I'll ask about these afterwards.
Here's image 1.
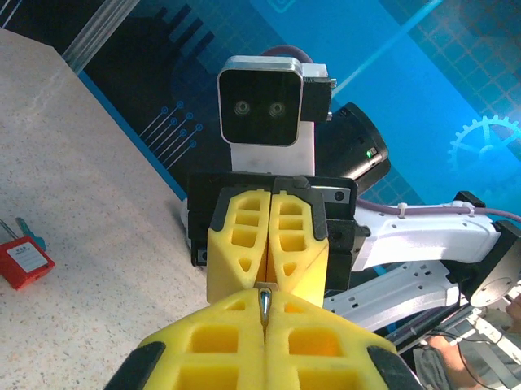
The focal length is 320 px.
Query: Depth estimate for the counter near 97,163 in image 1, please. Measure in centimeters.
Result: 57 centimetres
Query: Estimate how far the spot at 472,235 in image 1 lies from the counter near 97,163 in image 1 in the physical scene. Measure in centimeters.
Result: 59 centimetres
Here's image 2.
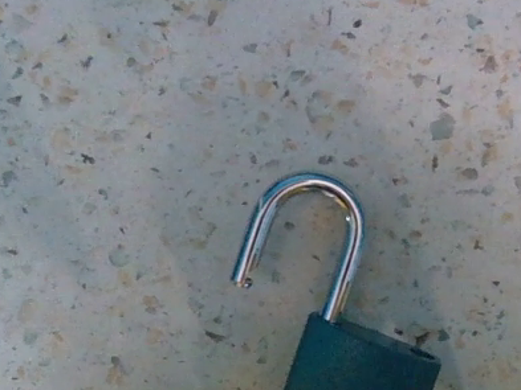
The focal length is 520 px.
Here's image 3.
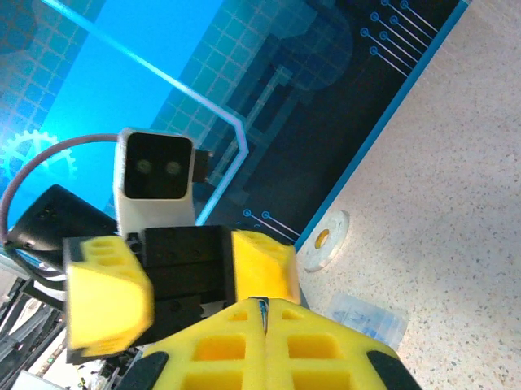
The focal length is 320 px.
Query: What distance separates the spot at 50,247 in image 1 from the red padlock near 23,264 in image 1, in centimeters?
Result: 6 centimetres
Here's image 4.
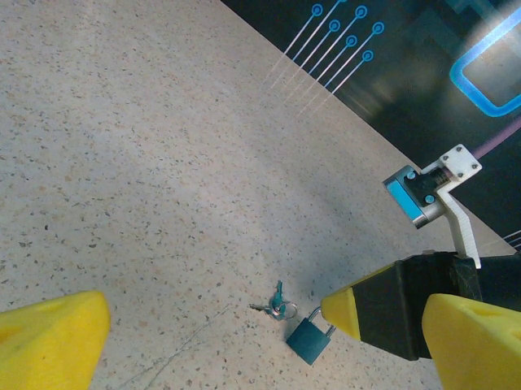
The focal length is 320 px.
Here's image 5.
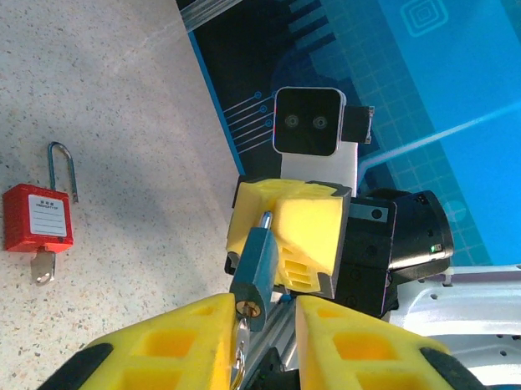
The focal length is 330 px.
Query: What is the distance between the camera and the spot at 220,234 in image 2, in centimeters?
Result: 10 centimetres
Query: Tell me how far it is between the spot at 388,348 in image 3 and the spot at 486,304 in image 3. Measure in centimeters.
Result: 26 centimetres
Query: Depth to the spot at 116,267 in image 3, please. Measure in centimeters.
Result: 13 centimetres
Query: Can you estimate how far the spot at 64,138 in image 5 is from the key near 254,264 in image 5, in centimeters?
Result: 29 centimetres
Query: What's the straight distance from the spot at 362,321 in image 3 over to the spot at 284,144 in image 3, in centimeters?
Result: 44 centimetres
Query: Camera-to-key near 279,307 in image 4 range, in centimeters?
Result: 26 centimetres
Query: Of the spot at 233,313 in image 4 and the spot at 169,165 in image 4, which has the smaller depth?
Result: the spot at 233,313 in image 4
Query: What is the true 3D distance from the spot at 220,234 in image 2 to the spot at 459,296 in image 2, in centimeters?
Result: 5 centimetres
